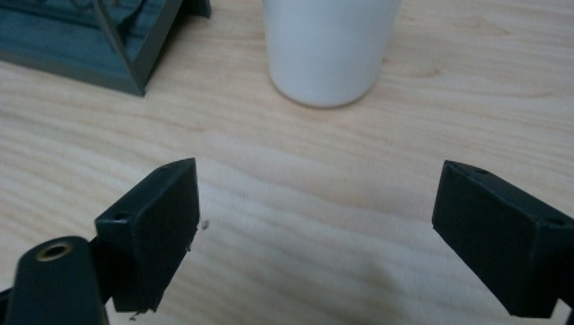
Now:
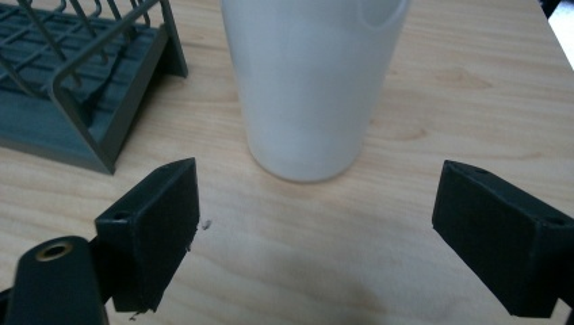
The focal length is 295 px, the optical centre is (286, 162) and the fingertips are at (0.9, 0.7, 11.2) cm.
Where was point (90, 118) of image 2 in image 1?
[124, 40]
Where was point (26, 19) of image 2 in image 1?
out of view
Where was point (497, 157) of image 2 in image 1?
[507, 95]
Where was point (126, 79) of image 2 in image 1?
[156, 8]
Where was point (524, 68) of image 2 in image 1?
[544, 18]
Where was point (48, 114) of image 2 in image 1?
[84, 37]
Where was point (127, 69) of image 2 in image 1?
[157, 1]
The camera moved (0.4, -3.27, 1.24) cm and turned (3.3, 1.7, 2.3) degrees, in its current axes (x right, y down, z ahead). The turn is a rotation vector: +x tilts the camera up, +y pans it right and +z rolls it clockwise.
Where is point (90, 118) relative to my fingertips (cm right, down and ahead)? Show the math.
Same point in image 1: (124, 40)
Lens distortion: small
Without the rotation = (124, 40) rotated by (-3.3, -1.7, -2.3) degrees = (112, 64)
Shift in y = 64 - 118 = -54 px
Pixels from centre = 64 - 162 = -98 px
Depth = (focal length * move down - pixels from centre * move ahead) / shift = (295 * (-3.27) - (-98) * 1.24) / (-54) = (-964.65 - (-121.52)) / (-54) = -843.13 / (-54) = 15.6 cm
Right of the camera = (x - centre x) * depth / focal length = (90 - 286) * 15.6 / 295 = -10.4 cm
Down from the camera = (y - centre y) * depth / focal length = (118 - 162) * 15.6 / 295 = -2.3 cm
From the fingertips = (right, down, depth) - fingertips = (-10.4, -2.3, 15.6) - (0.9, 0.7, 11.2) = (-11.3, -3.0, 4.4) cm
Would closing now pinch that exact spot? no
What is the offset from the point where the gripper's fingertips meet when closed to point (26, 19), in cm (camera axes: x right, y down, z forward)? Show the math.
Same point in image 1: out of view, so can't triangulate
Depth: about 19.9 cm
Right of the camera: about -17.7 cm
Down from the camera: about -9.7 cm
From the fingertips = (right, down, depth) - fingertips = (-17.7, -9.7, 19.9) - (0.9, 0.7, 11.2) = (-18.6, -10.4, 8.7) cm
Would closing now pinch that exact spot? no
